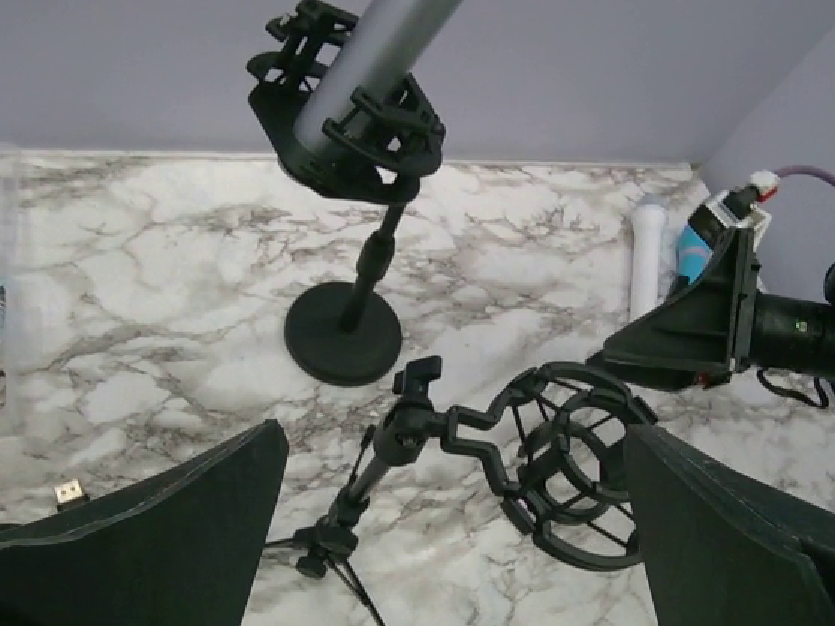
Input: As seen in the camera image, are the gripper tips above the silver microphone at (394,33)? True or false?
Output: false
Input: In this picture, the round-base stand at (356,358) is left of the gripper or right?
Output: left
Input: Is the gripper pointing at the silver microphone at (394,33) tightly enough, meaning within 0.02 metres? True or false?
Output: false
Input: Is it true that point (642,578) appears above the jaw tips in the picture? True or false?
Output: false
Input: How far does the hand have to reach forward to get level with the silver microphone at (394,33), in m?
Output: 0.215
